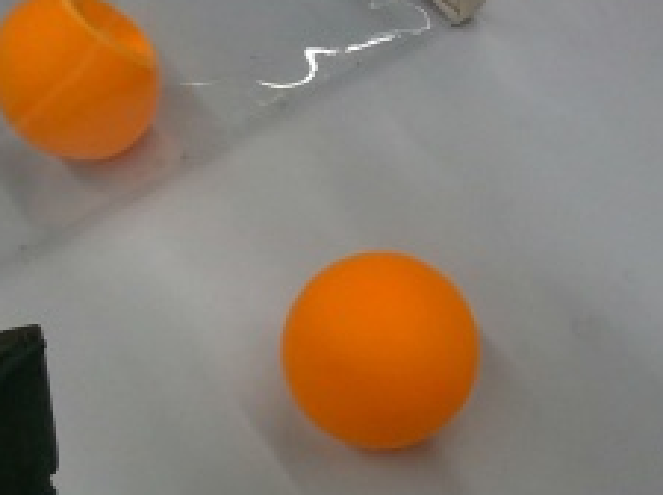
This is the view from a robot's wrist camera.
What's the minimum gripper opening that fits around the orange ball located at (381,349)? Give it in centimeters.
3.9 cm
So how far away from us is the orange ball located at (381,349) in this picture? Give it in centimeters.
11.8 cm
